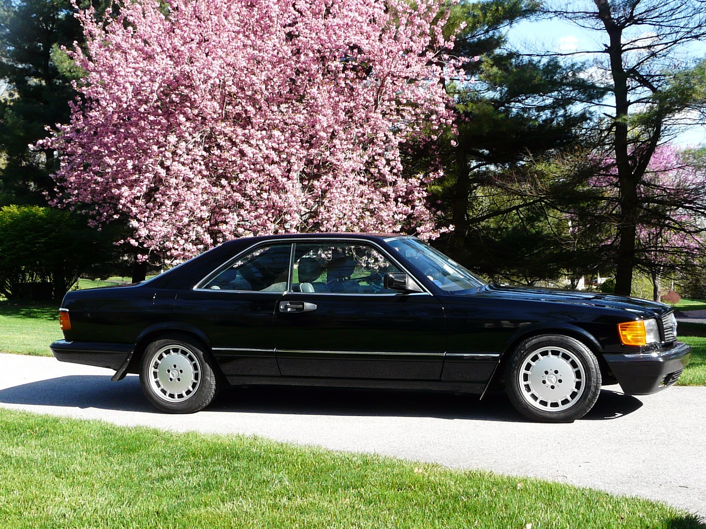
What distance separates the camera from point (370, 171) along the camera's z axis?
1714cm

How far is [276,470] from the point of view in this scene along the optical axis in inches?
170

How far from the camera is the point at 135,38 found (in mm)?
16453

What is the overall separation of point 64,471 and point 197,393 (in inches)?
81.3

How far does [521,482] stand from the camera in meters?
4.05

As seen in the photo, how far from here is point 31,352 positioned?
10.6m

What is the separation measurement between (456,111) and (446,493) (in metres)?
16.5

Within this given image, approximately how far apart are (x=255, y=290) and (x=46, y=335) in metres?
9.34

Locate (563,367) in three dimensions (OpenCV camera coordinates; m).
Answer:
(1.71, 0.84, 5.70)

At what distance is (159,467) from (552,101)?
16.1m

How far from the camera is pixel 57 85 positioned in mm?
26922

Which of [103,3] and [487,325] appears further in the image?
[103,3]

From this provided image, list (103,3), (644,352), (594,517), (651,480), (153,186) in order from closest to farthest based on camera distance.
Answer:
(594,517)
(651,480)
(644,352)
(153,186)
(103,3)

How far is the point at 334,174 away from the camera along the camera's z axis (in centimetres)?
1593

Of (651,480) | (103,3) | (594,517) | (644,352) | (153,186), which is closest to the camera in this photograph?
(594,517)

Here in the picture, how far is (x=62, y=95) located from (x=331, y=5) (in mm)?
12993

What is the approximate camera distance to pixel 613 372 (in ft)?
18.5

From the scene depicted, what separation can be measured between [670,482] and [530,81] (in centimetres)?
1459

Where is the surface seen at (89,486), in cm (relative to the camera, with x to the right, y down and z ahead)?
(-152, 128, 405)

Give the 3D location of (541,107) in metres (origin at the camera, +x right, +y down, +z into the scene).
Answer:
(4.93, -4.11, 18.39)

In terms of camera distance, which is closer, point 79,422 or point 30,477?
point 30,477

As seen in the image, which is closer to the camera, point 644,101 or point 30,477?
point 30,477

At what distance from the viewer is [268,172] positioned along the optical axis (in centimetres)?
1498
